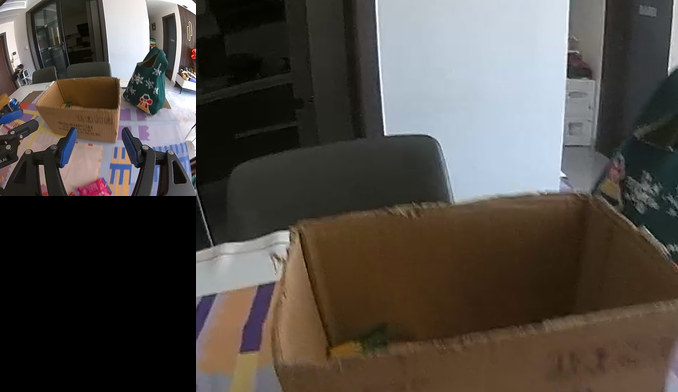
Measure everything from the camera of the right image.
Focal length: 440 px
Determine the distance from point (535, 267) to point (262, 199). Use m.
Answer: I'd say 0.499m.
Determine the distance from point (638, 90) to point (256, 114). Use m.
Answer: I'd say 2.899m.
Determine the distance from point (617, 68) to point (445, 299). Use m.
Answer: I'd say 3.529m.
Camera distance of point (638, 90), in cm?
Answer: Around 314.3cm.
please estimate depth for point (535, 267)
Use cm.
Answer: Roughly 35.7cm.
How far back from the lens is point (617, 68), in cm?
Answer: The depth is 334.2cm.
